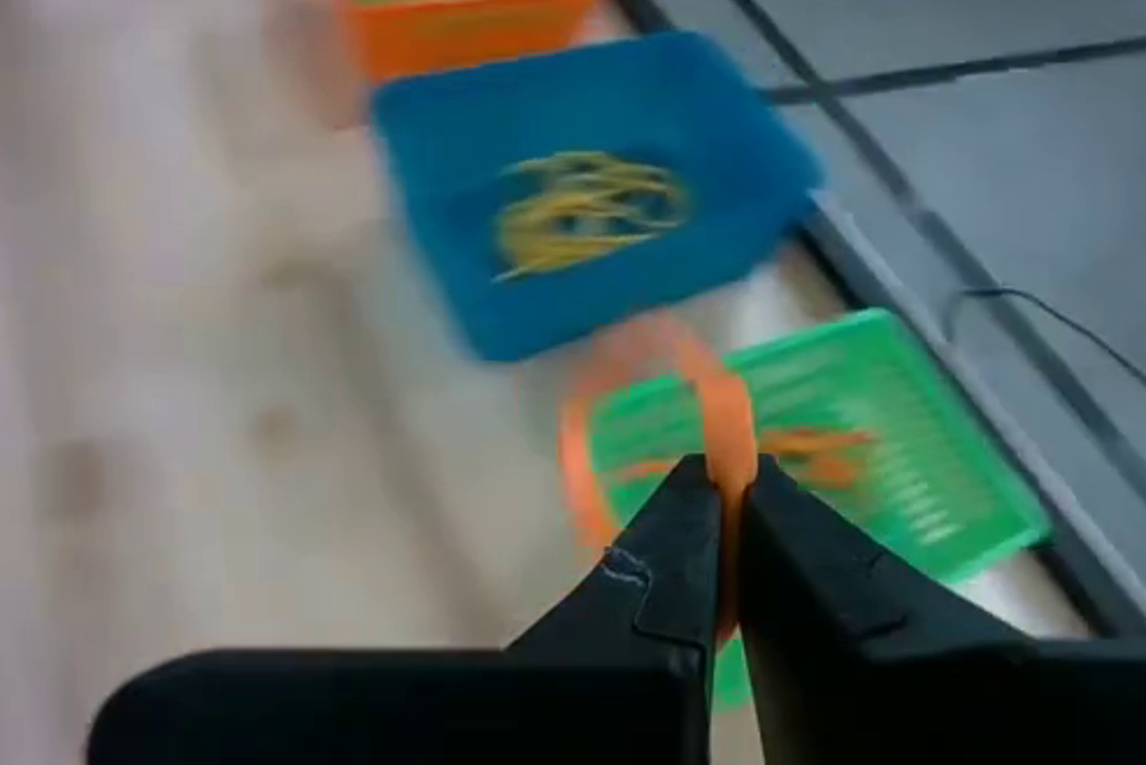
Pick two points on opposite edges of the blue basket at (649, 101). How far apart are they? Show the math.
Actual size ≈ 13.4 cm
Edges: (559, 55), (652, 305)
Apparent size = √((652 - 559)² + (305 - 55)²) = 267 px
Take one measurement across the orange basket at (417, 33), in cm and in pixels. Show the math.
Actual size ≈ 13.4 cm
Edges: (340, 17), (584, 17)
Apparent size = 584 - 340 = 244 px
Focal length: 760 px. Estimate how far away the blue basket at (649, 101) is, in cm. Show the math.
Depth = focal length × actual size / apparent size = 760 × 13.4 / 267 = 38.1 cm
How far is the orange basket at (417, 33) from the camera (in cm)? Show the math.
Depth = focal length × actual size / apparent size = 760 × 13.4 / 244 = 41.7 cm
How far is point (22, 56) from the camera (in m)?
0.376
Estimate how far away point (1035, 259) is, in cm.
179.7
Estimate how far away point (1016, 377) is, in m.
1.562
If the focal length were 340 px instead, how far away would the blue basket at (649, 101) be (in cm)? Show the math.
Depth = focal length × actual size / apparent size = 340 × 13.4 / 267 = 17.1 cm
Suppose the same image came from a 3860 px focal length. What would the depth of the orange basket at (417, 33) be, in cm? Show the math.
Depth = focal length × actual size / apparent size = 3860 × 13.4 / 244 = 212.0 cm
